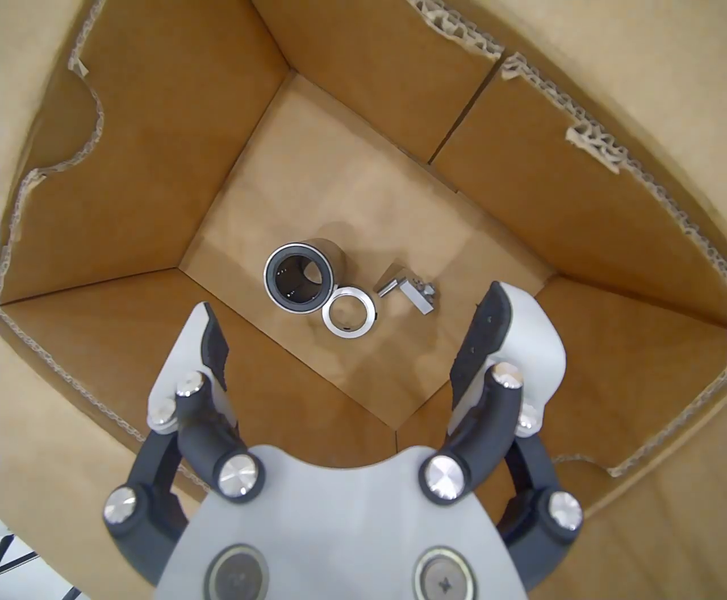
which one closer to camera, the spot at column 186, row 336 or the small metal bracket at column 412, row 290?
The spot at column 186, row 336.
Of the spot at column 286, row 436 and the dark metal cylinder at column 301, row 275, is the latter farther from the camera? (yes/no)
Yes.
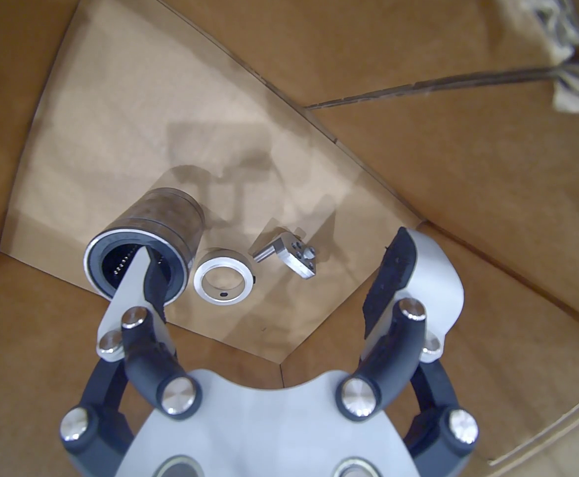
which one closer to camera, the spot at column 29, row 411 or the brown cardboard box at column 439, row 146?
The brown cardboard box at column 439, row 146.
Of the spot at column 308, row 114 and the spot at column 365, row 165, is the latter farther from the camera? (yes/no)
Yes.
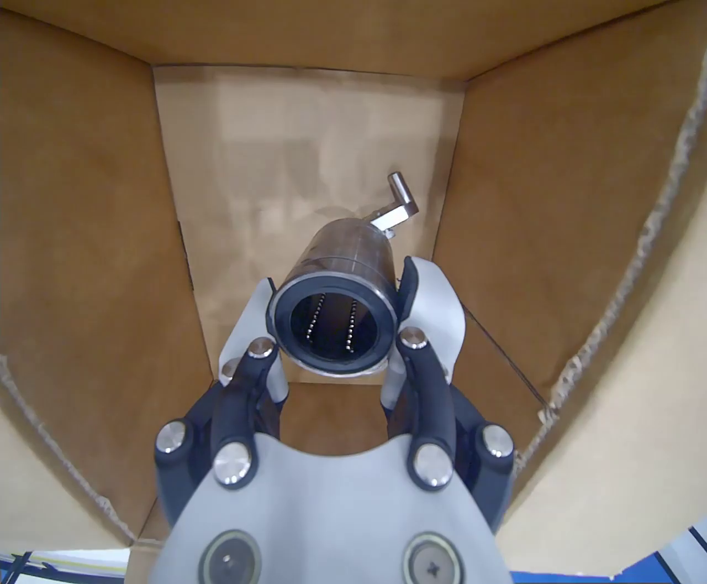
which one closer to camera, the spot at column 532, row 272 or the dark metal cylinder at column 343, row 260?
The dark metal cylinder at column 343, row 260.
